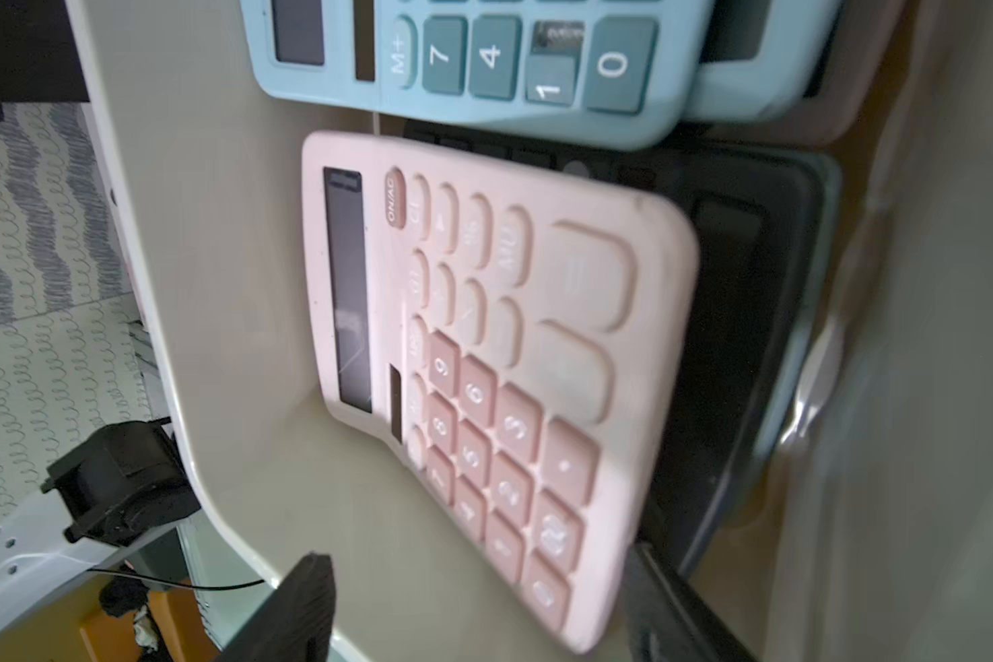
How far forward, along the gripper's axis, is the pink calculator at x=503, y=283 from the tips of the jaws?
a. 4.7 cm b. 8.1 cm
a
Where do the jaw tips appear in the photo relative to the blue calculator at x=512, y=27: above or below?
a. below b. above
a
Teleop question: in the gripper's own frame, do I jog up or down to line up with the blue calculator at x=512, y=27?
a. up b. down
a
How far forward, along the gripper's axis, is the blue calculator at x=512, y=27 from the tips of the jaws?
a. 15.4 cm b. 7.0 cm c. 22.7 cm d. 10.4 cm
b
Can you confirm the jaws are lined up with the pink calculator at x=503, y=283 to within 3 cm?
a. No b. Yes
a
